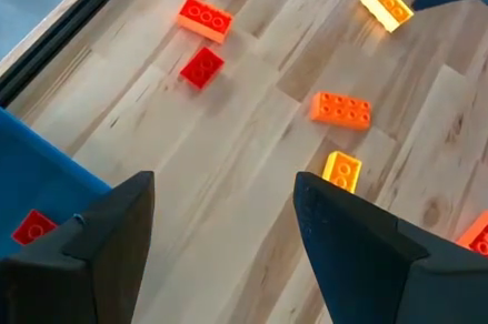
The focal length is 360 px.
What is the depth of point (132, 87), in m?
0.427
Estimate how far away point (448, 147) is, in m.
0.448
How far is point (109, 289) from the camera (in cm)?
6.4
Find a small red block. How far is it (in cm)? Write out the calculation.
Location: (36, 225)
Edges: (23, 244), (45, 216)
Span in pixels = sqrt((45 - 23)^2 + (244 - 216)^2) = 36 px
Real span: about 3.3 cm
Depth = focal length * real span / span in pixels = 360 * 3.3 / 36 = 33.0 cm
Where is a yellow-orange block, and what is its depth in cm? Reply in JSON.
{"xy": [391, 12], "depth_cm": 47.4}
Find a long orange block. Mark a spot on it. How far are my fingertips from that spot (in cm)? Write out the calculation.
Where the fingertips would meet: pixel (231, 190), depth: about 11.0 cm
Long orange block: pixel (201, 18), depth: about 44.3 cm
Ahead = object depth - fingertip depth = 44.3 - 11.0 = 33.3 cm
Right of the fingertips: about -0.6 cm
Down from the fingertips: about -15.4 cm
Total distance = sqrt(ahead^2 + right^2 + down^2) = sqrt(33.3^2 + (-0.6)^2 + (-15.4)^2) = 36.7 cm
